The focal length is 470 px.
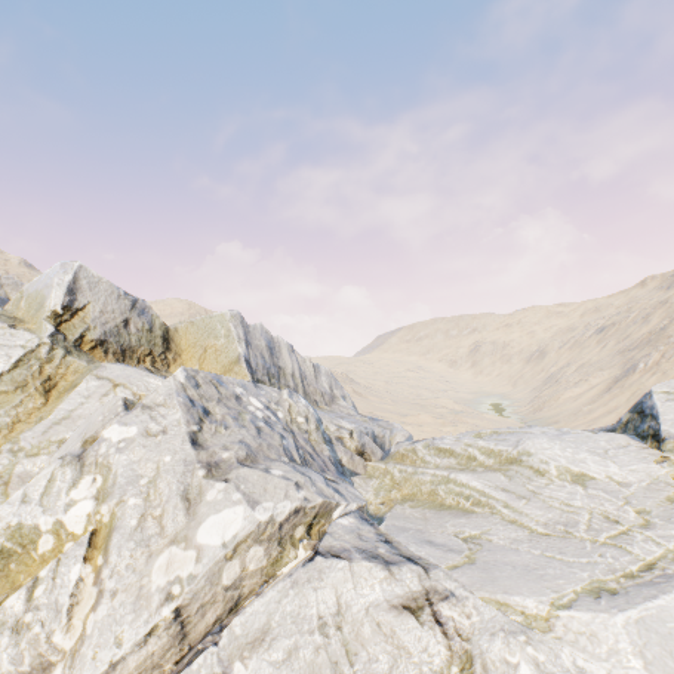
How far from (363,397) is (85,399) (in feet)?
180

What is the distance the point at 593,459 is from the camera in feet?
39.2

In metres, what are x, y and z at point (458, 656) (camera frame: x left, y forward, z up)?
(-1.24, 4.86, -3.34)

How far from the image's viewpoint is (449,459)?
48.1 feet

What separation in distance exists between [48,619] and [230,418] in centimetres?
490

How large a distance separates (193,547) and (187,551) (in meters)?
0.11

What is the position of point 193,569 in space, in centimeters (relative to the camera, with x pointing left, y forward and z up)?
(196, 610, -317)

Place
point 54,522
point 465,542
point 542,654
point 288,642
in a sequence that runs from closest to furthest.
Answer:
1. point 542,654
2. point 288,642
3. point 54,522
4. point 465,542

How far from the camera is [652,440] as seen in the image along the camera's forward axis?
12.6m

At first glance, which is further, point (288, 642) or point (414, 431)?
point (414, 431)

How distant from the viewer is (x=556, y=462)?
11961 millimetres

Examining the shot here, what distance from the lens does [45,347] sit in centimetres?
1460

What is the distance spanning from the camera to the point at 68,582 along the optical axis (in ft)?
20.5

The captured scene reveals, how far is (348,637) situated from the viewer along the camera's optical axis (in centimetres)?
519

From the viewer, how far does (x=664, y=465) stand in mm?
11313

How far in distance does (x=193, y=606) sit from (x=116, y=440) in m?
3.62

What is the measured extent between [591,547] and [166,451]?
25.9 ft

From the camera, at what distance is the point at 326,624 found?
5.34 meters

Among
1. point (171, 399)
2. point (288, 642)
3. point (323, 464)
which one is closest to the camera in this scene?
point (288, 642)

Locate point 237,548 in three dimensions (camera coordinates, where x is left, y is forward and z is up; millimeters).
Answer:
(1427, 6460, -3032)

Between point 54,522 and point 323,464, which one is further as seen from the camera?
point 323,464

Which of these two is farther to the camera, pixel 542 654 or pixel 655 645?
pixel 655 645

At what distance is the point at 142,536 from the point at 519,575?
625 centimetres
